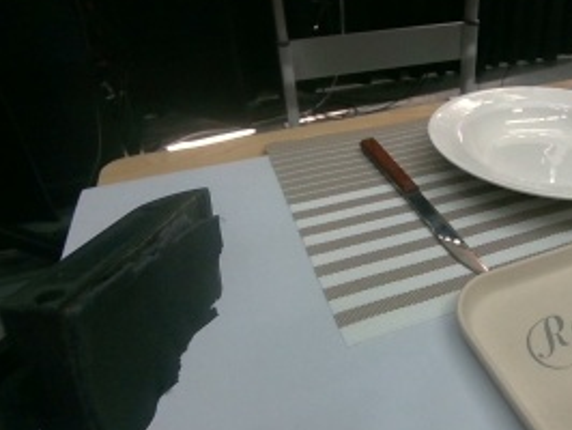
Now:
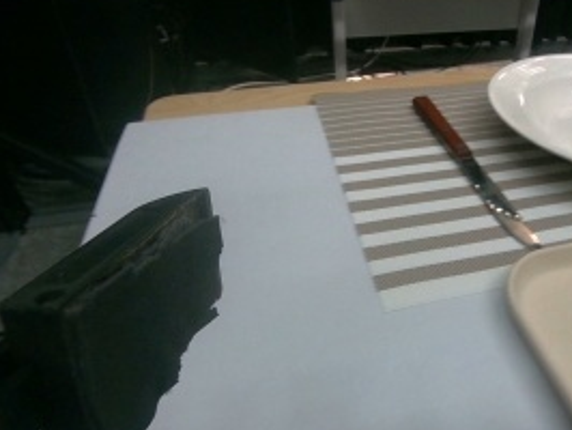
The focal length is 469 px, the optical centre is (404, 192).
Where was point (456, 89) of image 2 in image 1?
[402, 127]
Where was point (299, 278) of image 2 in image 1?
[264, 324]
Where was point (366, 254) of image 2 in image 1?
[326, 294]
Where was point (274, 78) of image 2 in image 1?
[226, 125]
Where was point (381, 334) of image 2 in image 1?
[345, 368]
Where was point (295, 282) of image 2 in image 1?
[260, 329]
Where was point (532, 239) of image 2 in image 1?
[478, 264]
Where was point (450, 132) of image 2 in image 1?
[397, 170]
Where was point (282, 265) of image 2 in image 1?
[247, 314]
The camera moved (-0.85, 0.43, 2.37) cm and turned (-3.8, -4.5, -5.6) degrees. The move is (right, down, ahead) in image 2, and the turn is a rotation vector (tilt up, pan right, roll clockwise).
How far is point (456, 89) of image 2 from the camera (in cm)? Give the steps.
In image 1: (402, 127)
Lens distortion: small
With the camera's turn undone = (402, 127) rotated by (3.8, 4.5, 5.6) degrees = (447, 97)
Parallax in x = 447 − 456 = -9 px, too small to triangulate
Depth ≈ 45.6 cm
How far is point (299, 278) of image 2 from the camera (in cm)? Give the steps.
In image 1: (264, 324)
Lens distortion: small
With the camera's turn undone = (264, 324) rotated by (3.8, 4.5, 5.6) degrees = (295, 277)
Parallax in x = 295 − 299 = -4 px, too small to triangulate
Depth ≈ 25.3 cm
